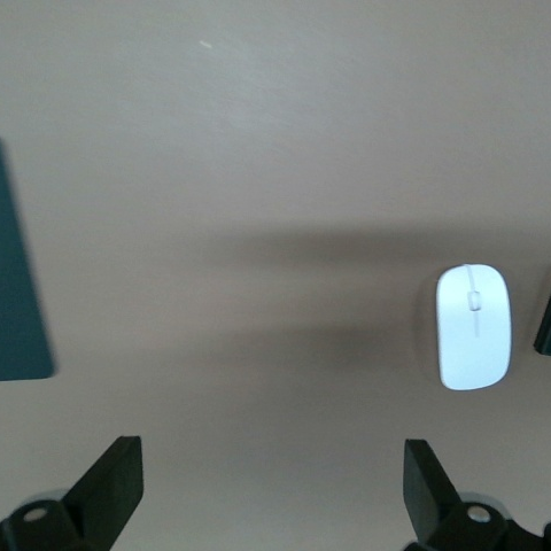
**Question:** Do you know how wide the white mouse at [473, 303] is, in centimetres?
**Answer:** About 5.9 cm.

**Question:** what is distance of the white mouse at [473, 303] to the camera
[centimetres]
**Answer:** That's 36.2 cm.

